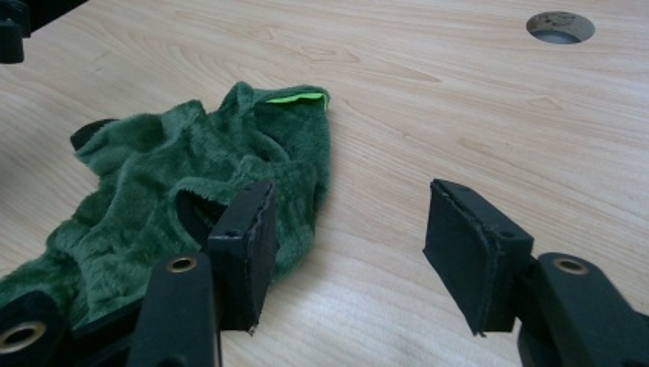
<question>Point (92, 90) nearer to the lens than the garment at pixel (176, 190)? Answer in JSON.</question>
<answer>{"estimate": false}</answer>
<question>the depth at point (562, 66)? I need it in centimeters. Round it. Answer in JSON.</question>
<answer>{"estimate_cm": 25}</answer>
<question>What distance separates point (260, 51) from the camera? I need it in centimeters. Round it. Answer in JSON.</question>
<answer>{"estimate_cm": 32}</answer>
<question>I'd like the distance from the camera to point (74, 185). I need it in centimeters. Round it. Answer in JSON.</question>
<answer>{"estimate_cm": 25}</answer>
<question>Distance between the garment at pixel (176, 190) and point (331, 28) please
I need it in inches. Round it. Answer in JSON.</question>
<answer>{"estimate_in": 9}</answer>
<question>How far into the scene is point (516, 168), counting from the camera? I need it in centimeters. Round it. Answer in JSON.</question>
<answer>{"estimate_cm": 20}</answer>
